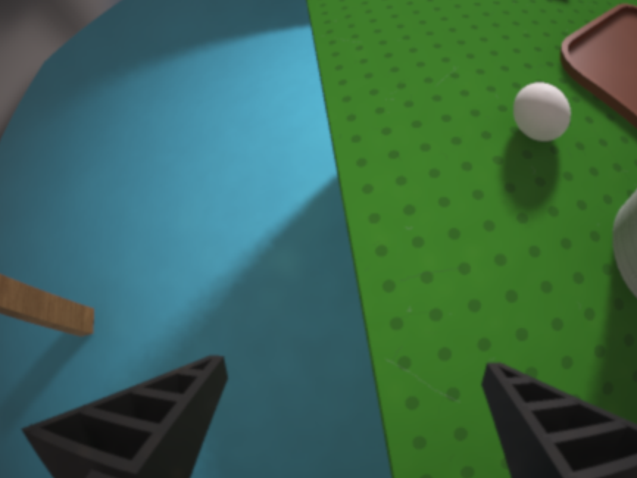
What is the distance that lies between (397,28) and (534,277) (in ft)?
0.91

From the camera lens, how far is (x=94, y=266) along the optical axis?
135.0 cm

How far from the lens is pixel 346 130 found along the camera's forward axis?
0.27 m

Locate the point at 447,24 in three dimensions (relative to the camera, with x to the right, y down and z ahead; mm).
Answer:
(125, -224, 296)

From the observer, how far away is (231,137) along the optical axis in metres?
1.36

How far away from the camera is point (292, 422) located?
2.807ft

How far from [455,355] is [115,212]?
162.8 cm

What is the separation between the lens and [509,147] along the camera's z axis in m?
0.22

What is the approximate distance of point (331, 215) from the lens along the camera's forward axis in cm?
107.1

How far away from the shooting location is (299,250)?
105.6 centimetres

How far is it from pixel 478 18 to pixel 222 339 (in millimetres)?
1013

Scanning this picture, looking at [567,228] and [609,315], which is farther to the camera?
[567,228]

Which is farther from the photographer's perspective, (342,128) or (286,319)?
(286,319)

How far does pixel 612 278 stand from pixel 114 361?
4.693 ft

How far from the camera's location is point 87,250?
1.41 meters

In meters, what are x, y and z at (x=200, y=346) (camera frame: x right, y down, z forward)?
(-0.378, 0.331, 1.031)
